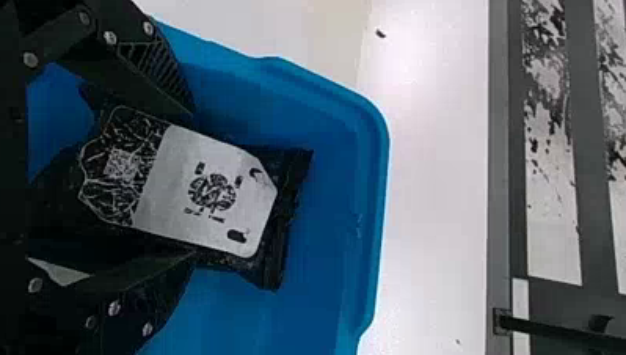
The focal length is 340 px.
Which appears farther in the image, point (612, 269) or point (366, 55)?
point (612, 269)

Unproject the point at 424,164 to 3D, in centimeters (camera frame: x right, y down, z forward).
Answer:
(9.7, -1.2, 29.8)

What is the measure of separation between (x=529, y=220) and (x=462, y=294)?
1.51 metres

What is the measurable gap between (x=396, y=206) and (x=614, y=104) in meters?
2.61

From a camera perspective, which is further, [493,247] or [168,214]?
[493,247]

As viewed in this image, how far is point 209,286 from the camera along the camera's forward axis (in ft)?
0.66

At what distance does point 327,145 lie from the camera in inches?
7.99

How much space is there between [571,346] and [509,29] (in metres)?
1.54

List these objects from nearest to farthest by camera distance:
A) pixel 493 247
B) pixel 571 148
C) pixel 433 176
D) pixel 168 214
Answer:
1. pixel 168 214
2. pixel 433 176
3. pixel 493 247
4. pixel 571 148

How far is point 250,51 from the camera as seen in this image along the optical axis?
24.5cm

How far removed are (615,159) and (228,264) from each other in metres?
2.56

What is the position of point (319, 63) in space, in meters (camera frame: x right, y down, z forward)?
(0.005, -0.090, 0.269)

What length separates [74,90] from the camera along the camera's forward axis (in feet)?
0.60

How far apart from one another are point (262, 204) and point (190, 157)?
4.5 centimetres

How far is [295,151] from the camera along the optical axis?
210 millimetres

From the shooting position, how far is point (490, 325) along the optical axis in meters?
1.31

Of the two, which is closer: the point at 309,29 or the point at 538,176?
the point at 309,29

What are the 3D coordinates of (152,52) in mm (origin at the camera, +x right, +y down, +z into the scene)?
(-66, -51, 138)

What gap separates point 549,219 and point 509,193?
0.969 ft

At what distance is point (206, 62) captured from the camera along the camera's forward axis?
0.530 ft

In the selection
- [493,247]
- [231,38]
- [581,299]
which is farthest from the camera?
[581,299]

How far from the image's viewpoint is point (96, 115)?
18.6 cm

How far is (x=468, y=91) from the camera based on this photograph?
13.47 inches
